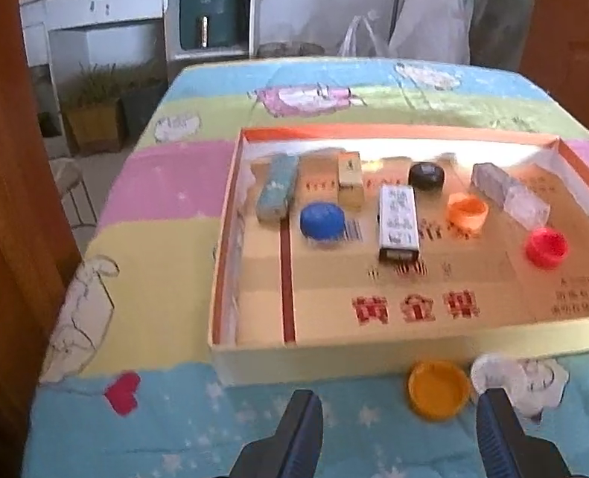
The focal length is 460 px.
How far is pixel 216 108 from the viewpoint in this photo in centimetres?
50.6

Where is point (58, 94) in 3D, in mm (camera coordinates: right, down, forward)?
(-1018, -611, 1673)

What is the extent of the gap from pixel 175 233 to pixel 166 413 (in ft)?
0.467

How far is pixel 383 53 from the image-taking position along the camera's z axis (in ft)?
4.580

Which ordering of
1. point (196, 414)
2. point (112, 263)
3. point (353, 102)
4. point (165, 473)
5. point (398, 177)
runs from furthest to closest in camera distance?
point (353, 102)
point (398, 177)
point (112, 263)
point (196, 414)
point (165, 473)

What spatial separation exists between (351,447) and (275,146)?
10.36 inches

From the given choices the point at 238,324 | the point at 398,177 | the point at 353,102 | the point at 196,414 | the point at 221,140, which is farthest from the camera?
the point at 353,102

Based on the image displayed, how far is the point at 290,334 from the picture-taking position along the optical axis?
24.8 cm

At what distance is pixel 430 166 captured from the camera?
36.3cm

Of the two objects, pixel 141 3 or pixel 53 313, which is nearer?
pixel 53 313

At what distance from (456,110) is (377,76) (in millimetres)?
138

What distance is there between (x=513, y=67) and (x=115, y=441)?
1668 millimetres

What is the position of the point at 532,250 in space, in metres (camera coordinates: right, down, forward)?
(0.160, 0.006, 0.280)

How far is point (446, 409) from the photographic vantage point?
0.201 meters

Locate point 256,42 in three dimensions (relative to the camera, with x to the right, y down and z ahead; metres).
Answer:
(-0.184, -0.783, 1.721)

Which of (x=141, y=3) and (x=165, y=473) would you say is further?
(x=141, y=3)

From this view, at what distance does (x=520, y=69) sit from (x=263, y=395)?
1.158 m

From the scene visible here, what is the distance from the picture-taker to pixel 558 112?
1.760 feet

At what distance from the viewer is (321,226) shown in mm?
298

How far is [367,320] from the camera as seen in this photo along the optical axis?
25.3 cm

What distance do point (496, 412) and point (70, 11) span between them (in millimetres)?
1865

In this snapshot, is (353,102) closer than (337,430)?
No

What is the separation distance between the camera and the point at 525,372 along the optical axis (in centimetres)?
21.7
